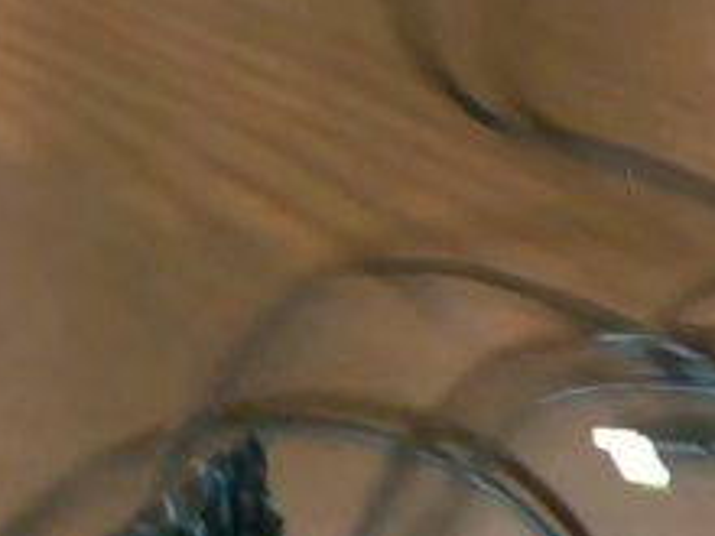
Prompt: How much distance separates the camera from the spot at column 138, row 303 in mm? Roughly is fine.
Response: 387 millimetres

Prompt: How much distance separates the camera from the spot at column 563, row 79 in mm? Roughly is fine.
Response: 342 millimetres

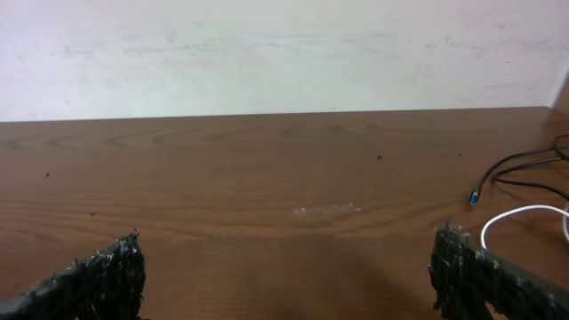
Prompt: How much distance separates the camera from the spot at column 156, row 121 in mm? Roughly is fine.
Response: 613 millimetres

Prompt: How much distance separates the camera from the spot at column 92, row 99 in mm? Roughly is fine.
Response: 598 millimetres

